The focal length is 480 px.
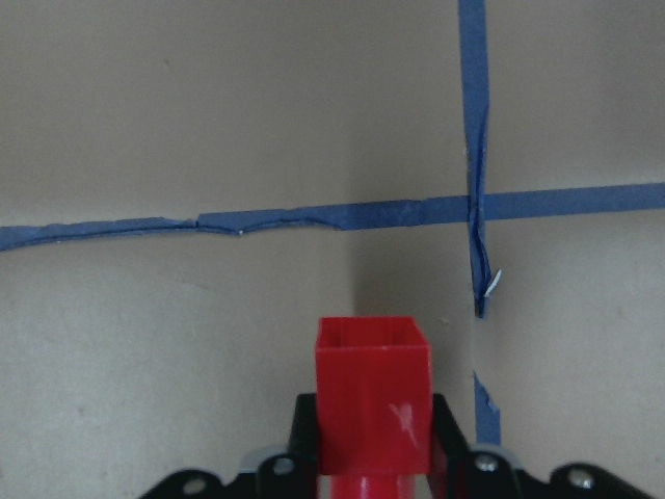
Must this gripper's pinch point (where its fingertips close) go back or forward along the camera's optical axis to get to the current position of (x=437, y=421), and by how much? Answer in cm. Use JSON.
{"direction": "back", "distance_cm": 2.3}

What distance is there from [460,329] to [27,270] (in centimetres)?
16.8

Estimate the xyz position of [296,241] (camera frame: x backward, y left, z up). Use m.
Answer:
(-0.185, 0.015, 0.003)

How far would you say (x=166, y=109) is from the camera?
0.177 metres

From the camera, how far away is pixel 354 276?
0.615 ft

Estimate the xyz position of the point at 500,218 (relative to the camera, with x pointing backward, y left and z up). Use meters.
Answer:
(-0.188, -0.064, 0.012)

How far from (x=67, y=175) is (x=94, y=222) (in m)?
0.020

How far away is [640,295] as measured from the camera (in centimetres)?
19.5

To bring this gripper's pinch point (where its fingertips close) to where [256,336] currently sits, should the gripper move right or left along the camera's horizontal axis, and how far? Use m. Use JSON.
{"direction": "left", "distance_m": 0.042}

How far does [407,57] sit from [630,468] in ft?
0.630

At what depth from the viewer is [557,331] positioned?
7.65 inches

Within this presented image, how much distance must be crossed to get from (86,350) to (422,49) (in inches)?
6.72

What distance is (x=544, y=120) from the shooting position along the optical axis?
0.185 m

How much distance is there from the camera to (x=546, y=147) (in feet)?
0.610

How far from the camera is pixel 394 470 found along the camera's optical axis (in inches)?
5.30

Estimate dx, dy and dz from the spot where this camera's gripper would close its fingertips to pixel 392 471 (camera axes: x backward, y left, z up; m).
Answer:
(0.025, -0.004, -0.004)

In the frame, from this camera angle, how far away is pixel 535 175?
18.7 centimetres

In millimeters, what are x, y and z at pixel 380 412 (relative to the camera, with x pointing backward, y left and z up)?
(-134, -13, -45)

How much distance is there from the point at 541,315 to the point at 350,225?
85 millimetres

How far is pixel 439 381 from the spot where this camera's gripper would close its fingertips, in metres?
0.046

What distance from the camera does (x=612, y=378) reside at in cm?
19.8

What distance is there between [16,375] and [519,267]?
0.200 m
